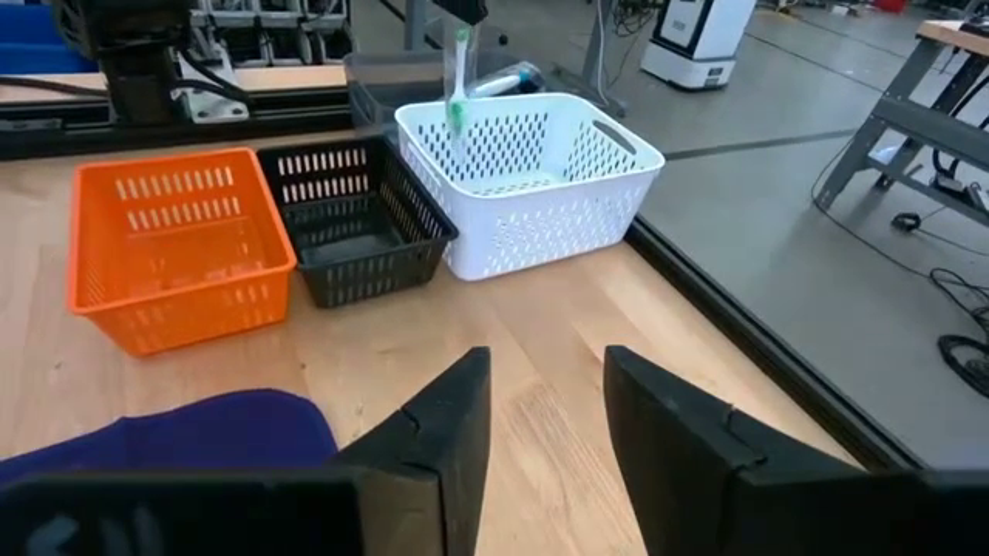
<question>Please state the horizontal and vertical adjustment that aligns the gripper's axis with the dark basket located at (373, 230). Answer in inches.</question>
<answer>Left 4.6 in, down 2.1 in</answer>
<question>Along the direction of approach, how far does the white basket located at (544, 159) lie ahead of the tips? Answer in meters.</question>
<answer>0.435 m</answer>
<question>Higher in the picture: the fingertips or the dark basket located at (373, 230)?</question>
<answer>The dark basket located at (373, 230)</answer>
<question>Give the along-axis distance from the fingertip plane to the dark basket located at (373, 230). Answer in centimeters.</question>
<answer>31.8 cm</answer>
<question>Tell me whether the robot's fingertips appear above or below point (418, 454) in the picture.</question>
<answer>Above</answer>
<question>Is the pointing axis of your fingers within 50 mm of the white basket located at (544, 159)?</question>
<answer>Yep</answer>
